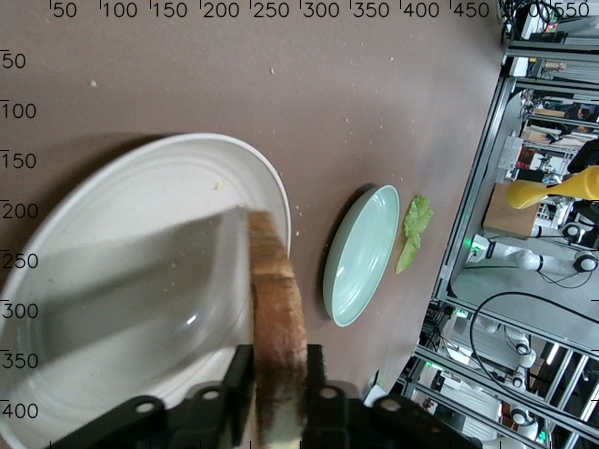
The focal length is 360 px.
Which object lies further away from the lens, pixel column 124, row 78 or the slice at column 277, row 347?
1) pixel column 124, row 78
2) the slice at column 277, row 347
1
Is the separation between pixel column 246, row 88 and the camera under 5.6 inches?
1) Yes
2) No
2
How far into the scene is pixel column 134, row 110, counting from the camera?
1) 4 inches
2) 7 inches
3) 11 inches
2
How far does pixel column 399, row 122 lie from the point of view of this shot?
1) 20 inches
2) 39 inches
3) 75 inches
1
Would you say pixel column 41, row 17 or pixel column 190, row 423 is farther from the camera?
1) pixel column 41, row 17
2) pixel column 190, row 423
1
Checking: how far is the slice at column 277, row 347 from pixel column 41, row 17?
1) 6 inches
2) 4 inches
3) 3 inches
1
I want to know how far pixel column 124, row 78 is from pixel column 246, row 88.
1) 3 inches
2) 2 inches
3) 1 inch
1
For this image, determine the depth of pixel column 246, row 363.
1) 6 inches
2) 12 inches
1
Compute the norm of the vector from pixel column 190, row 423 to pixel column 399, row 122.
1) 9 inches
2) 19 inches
2
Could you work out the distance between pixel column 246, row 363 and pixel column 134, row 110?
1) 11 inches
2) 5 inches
2
